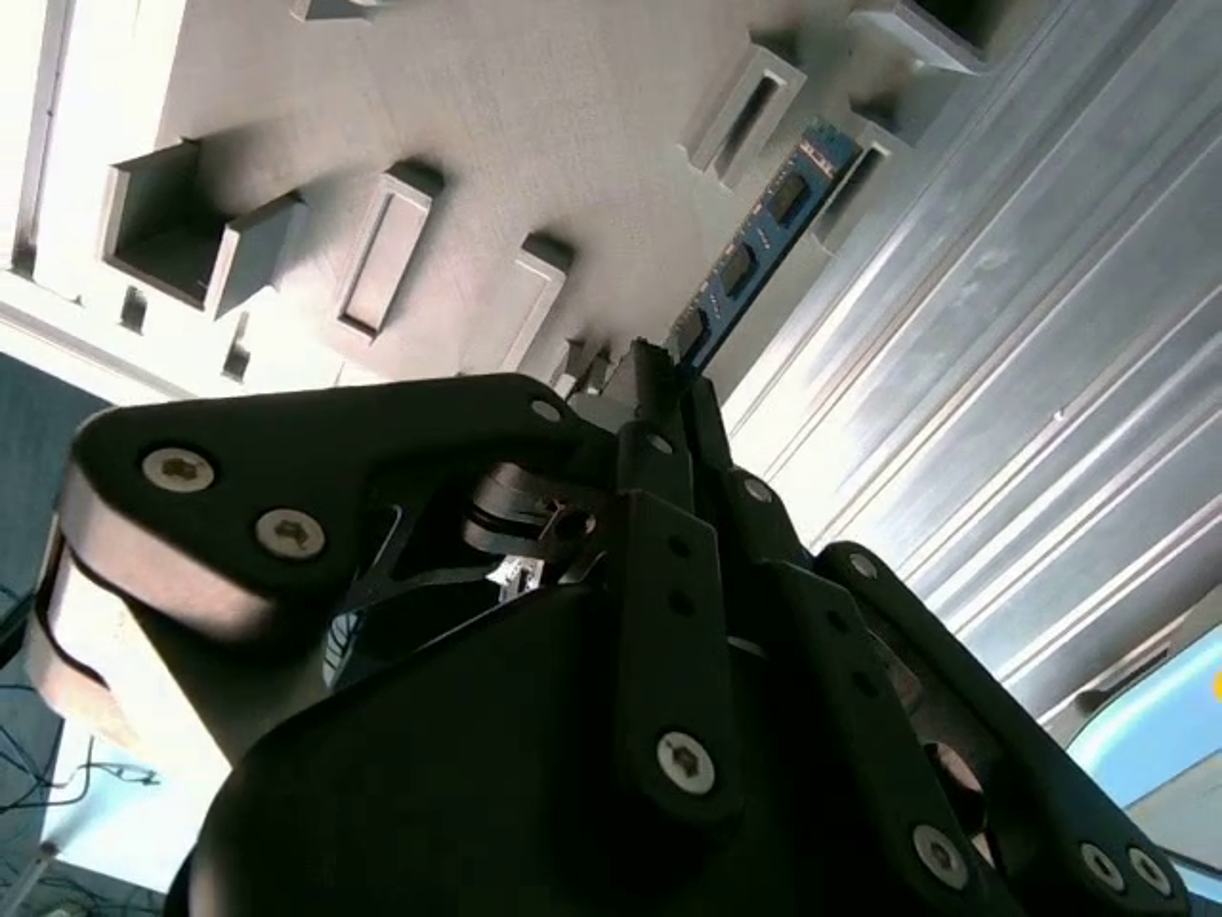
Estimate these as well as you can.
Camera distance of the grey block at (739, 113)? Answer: 0.204m
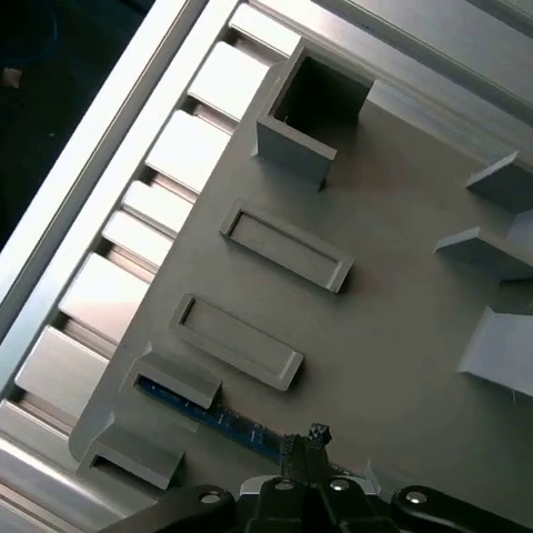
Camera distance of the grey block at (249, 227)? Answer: 0.192m
